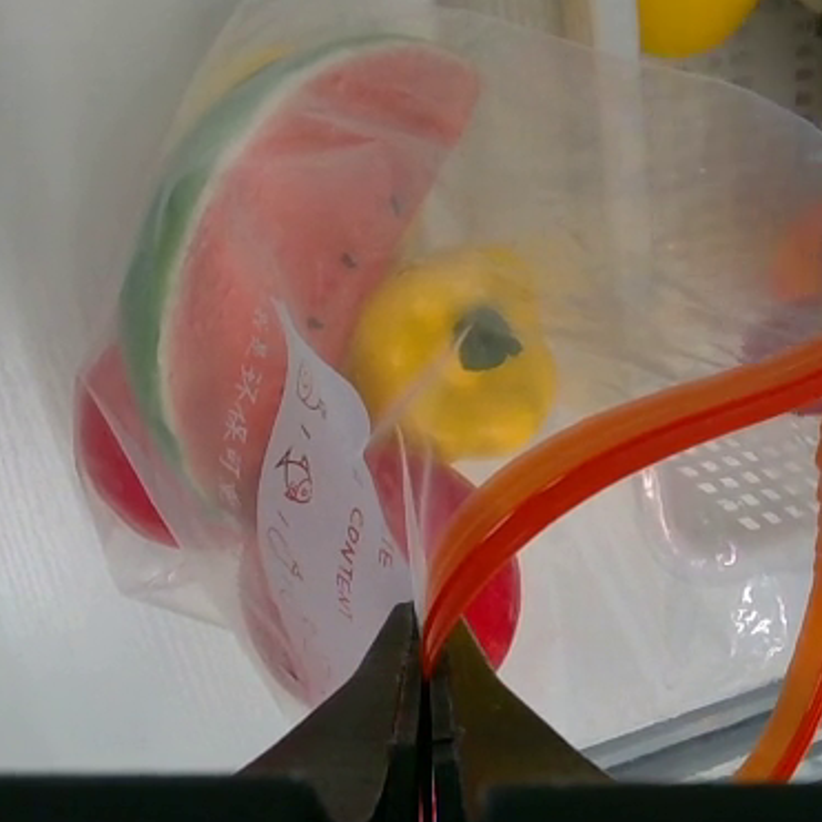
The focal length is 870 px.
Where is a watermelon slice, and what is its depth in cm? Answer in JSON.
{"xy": [304, 173], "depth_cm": 23.0}
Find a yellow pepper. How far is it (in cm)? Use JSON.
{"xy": [453, 362], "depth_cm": 27.1}
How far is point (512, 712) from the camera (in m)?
0.097
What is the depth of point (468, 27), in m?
0.325
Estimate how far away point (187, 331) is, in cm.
22.5
